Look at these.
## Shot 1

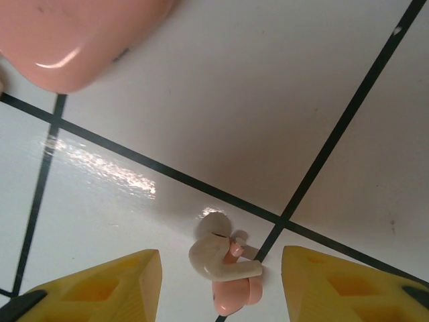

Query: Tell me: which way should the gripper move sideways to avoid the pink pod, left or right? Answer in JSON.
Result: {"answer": "right"}
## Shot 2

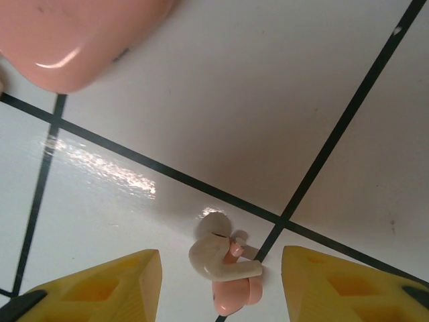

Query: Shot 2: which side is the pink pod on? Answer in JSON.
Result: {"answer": "left"}
